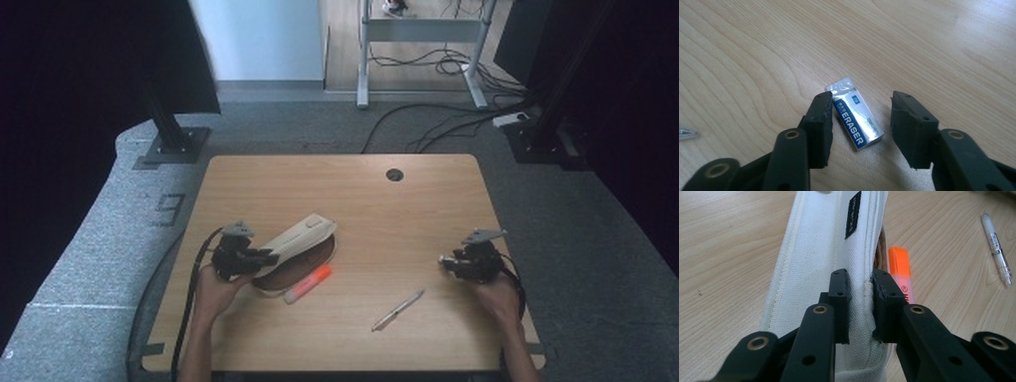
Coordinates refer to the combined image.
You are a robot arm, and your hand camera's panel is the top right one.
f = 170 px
How much is the width of the eraser seen at (855, 114) in mm? Digits only.
19
Longest side of the eraser seen at (855, 114) — how long in mm? Digits only.
45
